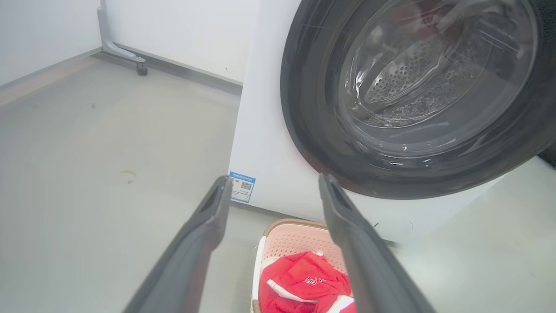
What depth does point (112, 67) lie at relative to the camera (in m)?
1.041

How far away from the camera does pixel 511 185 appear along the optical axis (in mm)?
1277

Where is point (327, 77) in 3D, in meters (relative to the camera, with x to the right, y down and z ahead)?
(0.080, -0.128, 0.360)

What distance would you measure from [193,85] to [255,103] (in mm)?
852

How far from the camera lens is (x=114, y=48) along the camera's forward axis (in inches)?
41.38

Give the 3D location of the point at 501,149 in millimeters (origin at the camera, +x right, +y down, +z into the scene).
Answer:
(374, -12, 347)

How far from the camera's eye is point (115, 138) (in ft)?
2.336

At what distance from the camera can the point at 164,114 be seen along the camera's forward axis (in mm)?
877

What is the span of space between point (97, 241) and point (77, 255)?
0.136 feet

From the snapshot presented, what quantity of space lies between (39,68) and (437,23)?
1219 mm

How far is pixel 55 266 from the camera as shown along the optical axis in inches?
16.09

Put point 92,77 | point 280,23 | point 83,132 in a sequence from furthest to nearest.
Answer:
point 92,77 > point 83,132 > point 280,23

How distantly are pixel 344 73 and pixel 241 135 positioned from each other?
0.232 meters

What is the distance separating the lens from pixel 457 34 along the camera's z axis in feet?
1.086

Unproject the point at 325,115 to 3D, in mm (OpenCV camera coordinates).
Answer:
(87, -74, 397)

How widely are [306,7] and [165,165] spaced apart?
1.950ft

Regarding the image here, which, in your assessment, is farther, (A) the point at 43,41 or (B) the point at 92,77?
(B) the point at 92,77

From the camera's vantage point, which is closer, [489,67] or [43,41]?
[489,67]

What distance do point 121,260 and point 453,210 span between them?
789mm

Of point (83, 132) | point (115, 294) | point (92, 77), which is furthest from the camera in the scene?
point (92, 77)

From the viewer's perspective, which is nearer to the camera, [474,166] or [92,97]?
[474,166]

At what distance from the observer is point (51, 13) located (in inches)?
29.42

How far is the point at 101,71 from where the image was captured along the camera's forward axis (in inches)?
38.93
